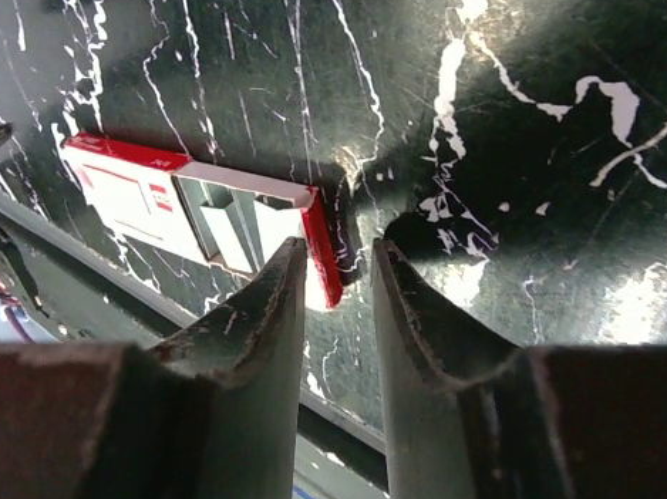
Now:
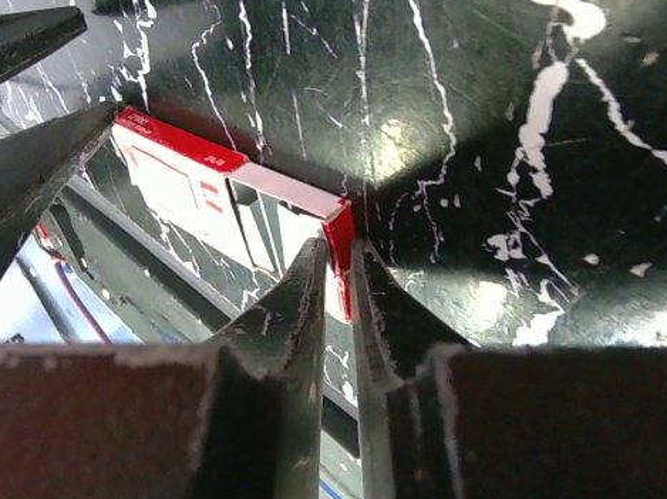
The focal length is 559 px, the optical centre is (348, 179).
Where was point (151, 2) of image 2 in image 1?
[101, 24]
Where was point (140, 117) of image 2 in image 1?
[92, 137]
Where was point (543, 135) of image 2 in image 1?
[453, 103]
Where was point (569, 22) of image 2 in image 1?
[460, 5]
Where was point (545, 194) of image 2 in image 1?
[460, 154]
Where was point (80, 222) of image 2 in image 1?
[33, 258]
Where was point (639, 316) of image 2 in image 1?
[547, 252]
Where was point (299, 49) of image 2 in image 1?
[242, 53]
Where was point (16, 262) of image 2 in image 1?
out of view
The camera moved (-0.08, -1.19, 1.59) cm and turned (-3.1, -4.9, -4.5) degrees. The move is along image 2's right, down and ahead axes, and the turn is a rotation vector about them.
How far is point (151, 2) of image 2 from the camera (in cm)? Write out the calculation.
In image 1: (101, 24)
Lens distortion: small
Without the rotation = (101, 24) rotated by (3.1, 4.9, 4.5) degrees = (166, -20)
Disparity in y = -20 − 2 = -22 px
Pixels from centre = -20 − 179 = -199 px
Depth = (focal length × move down − pixels from centre × move ahead) ÷ disparity = (559 × (-1.19) − (-199) × 1.59) ÷ (-22) = (-665.21 − (-316.41)) ÷ (-22) = -348.8 ÷ (-22) = 15.9 cm
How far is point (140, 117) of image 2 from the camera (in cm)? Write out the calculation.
In image 1: (92, 137)
Lens distortion: small
Without the rotation = (92, 137) rotated by (3.1, 4.9, 4.5) degrees = (151, 91)
Disparity in y = 91 − 117 = -26 px
Pixels from centre = 91 − 179 = -88 px
Depth = (focal length × move down − pixels from centre × move ahead) ÷ disparity = (559 × (-1.19) − (-88) × 1.59) ÷ (-26) = (-665.21 − (-139.92)) ÷ (-26) = -525.29 ÷ (-26) = 20.2 cm
